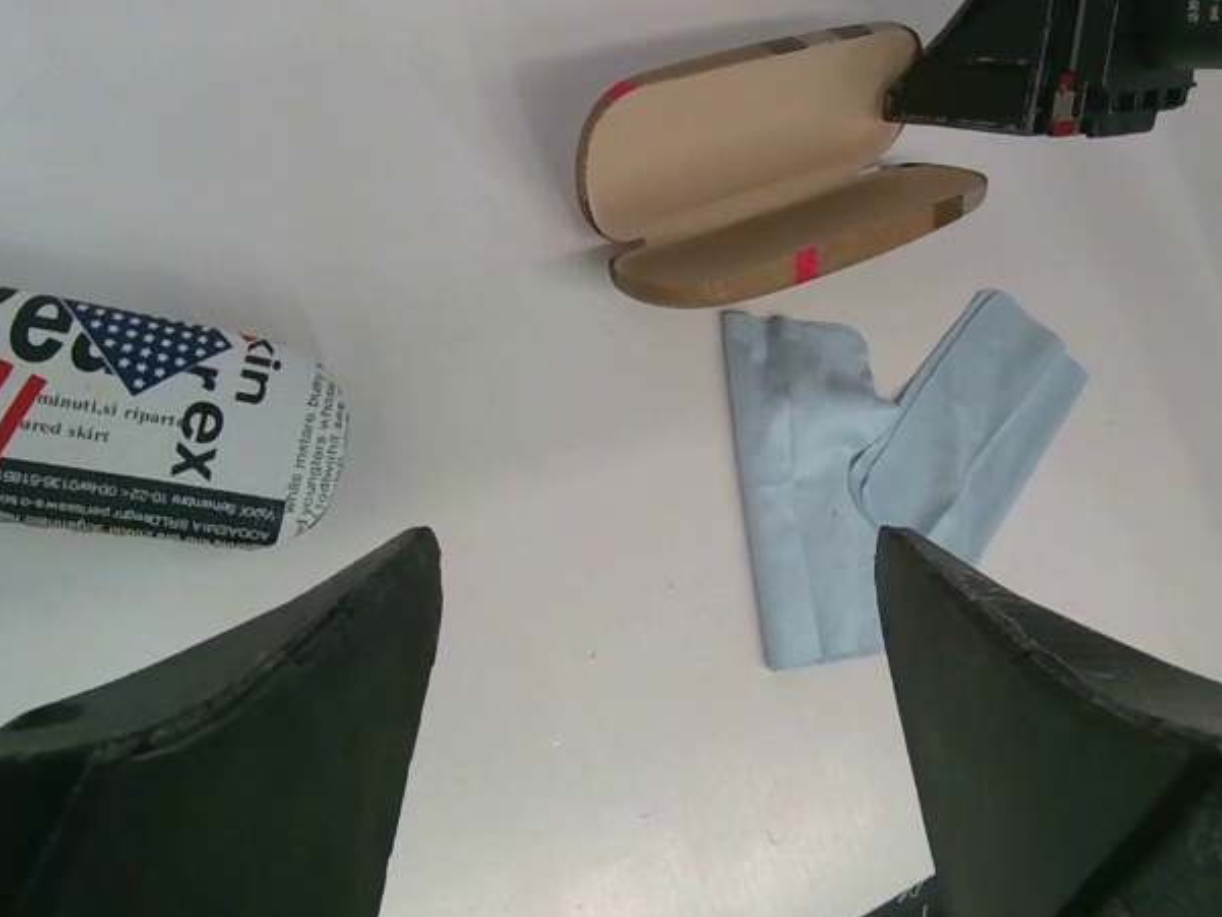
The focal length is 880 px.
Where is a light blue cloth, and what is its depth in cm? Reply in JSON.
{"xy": [863, 460], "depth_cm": 35.1}
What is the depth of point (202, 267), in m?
0.274
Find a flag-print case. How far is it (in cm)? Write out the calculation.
Position in the image: (43, 409)
Opposite edges: (52, 525), (78, 301)
Size in pixels = √((78 − 52)² + (525 − 301)²) = 226 px
Real size ≈ 5.8 cm
Depth = focal length × real size / size in pixels = 880 × 5.8 / 226 = 22.6 cm
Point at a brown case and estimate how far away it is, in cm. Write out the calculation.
Position in the image: (730, 143)
Opposite edges: (735, 50), (812, 280)
Size in pixels = √((812 − 735)² + (280 − 50)²) = 243 px
Real size ≈ 8.4 cm
Depth = focal length × real size / size in pixels = 880 × 8.4 / 243 = 30.4 cm
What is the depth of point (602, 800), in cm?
28.8
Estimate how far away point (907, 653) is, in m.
0.129
